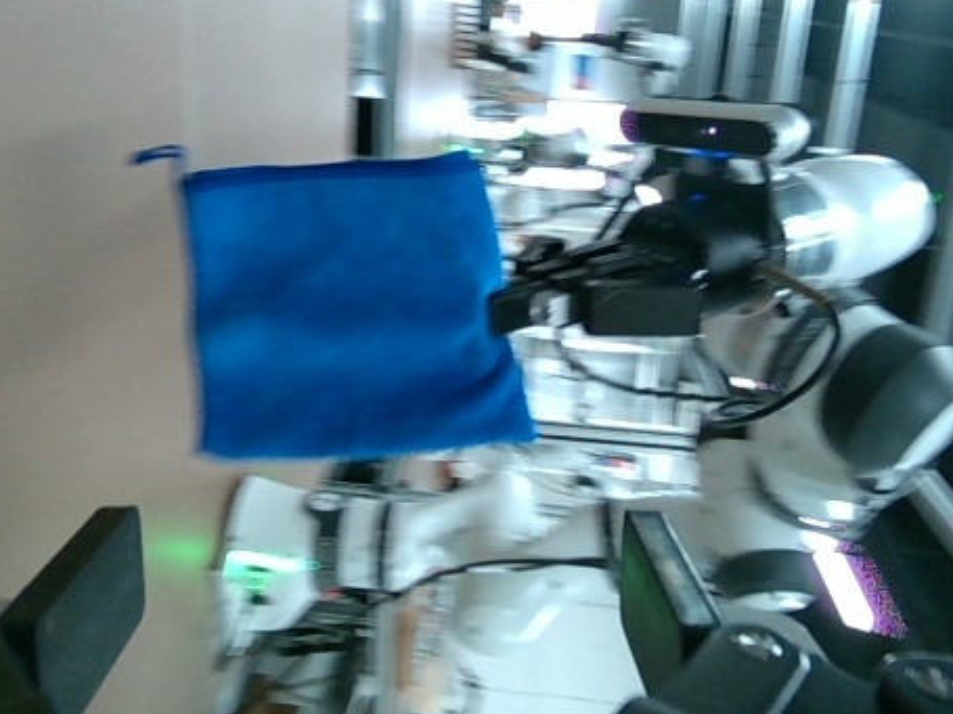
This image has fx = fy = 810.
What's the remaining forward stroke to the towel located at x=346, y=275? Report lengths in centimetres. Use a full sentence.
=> The towel located at x=346, y=275 lies ahead of the gripper tips, along the gripper axis, by 22.3 cm.
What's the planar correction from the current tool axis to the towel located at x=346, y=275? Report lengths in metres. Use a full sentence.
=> The sideways and vertical offset from the gripper's axis to the towel located at x=346, y=275 is 0.031 m left and 0.032 m up.
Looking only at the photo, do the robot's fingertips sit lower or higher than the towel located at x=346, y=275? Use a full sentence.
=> In the photo, the robot's fingertips appear lower than the towel located at x=346, y=275.
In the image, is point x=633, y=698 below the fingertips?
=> Yes.
